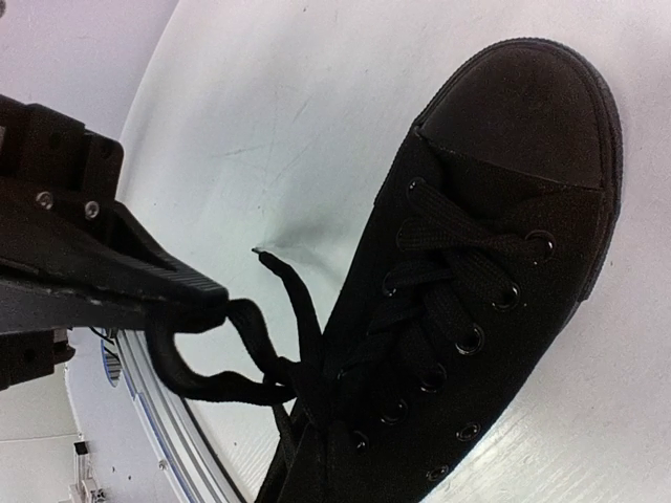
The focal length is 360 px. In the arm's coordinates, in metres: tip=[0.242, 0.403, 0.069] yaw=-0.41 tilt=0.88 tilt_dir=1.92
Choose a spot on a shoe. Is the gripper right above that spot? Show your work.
Shoe: at (480, 252)
Going straight down, the gripper lands at: (368, 418)
Gap right in the image ~ 0.035 m
Gap up in the image ~ 0.051 m
Image right, in the arm's axes = (cos(yaw), sin(yaw)) = (cos(-0.41), sin(-0.41)) = (0.917, -0.399)
Image up, in the arm's axes = (-sin(yaw), cos(yaw)) = (0.399, 0.917)
Move = gap right * image right + gap up * image up = 0.035 * (0.917, -0.399) + 0.051 * (0.399, 0.917) = (0.052, 0.033) m
New position = tip + move = (0.242, 0.403) + (0.052, 0.033) = (0.294, 0.436) m
Length of the move = sqrt(0.052**2 + 0.033**2) = 0.062 m
Lined up (within 0.02 m)? 0.062 >= 0.02, so no
